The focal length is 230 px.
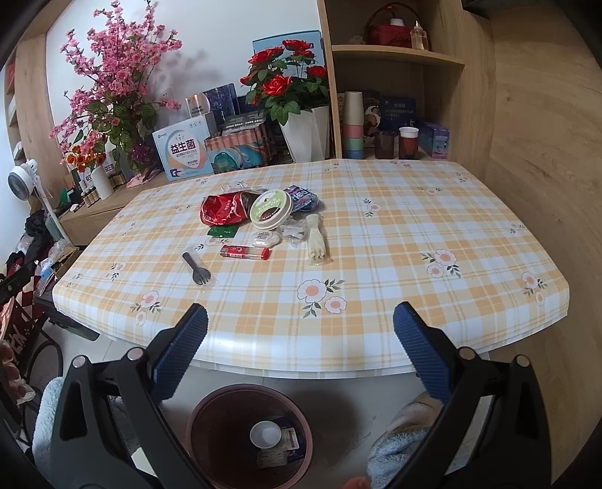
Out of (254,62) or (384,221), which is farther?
(254,62)

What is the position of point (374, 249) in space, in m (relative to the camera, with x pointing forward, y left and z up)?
(0.351, -0.113, -0.012)

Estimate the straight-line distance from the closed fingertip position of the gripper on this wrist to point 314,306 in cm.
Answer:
16.2

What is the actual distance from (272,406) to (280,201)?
1.636ft

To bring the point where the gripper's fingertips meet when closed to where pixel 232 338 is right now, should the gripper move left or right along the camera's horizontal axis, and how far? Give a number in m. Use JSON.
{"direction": "left", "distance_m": 0.085}

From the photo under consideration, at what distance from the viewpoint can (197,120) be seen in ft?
2.30

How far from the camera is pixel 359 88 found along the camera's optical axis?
786mm

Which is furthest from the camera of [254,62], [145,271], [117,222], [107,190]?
[107,190]

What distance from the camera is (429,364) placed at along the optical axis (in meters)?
0.07

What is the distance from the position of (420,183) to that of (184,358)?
23.00 inches

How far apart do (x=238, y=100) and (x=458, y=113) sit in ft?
2.73

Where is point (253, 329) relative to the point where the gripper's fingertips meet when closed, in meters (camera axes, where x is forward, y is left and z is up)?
(0.137, 0.061, -0.071)

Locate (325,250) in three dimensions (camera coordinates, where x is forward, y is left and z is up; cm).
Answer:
(34.7, -3.5, -1.4)

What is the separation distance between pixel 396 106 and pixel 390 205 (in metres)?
0.60

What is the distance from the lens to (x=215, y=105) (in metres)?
0.76

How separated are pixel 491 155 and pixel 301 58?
0.68m

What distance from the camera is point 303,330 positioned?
0.26m

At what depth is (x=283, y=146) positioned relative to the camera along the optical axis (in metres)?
0.88

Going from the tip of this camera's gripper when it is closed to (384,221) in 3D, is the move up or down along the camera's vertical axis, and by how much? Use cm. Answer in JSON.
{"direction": "up", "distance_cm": 7.2}

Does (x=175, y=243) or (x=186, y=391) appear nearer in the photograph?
(x=175, y=243)

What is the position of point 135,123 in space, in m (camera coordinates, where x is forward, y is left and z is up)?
(0.867, 0.871, 0.616)

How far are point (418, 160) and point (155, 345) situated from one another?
0.83 meters

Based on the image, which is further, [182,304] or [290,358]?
[182,304]

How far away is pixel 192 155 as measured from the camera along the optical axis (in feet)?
2.60

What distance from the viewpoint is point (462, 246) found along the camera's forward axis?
324mm

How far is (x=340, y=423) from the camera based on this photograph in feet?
1.68

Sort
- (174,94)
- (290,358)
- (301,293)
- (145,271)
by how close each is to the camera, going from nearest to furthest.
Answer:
(290,358), (301,293), (145,271), (174,94)
